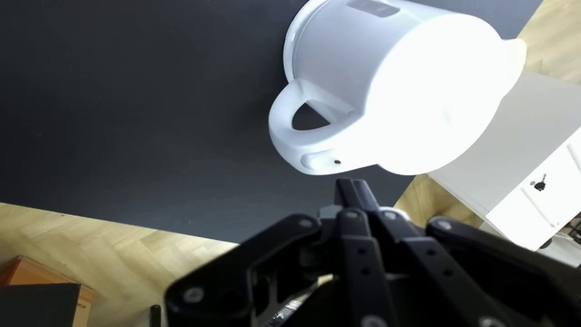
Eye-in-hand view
- pixel 115,215/pixel 460,192 closer to camera: pixel 115,215
- 3D dist pixel 62,237 to pixel 115,215 (m): 1.043
- farthest of pixel 62,237 and pixel 371,234: pixel 62,237
- pixel 438,125 z distance from camera (m): 0.262
